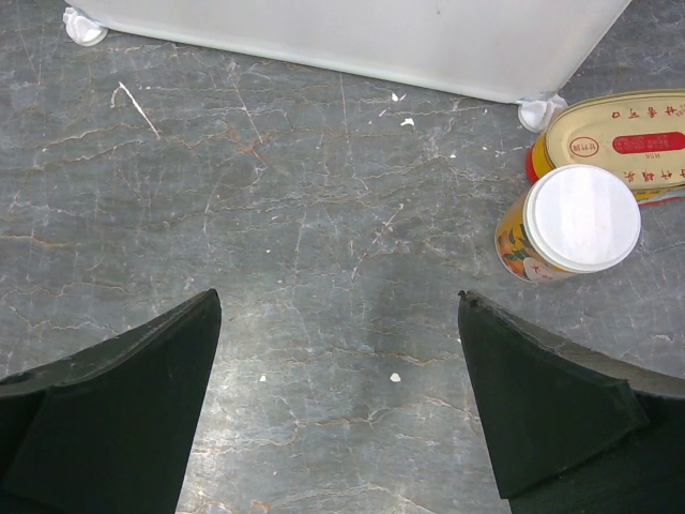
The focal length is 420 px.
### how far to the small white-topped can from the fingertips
Approximately 6.8 inches.

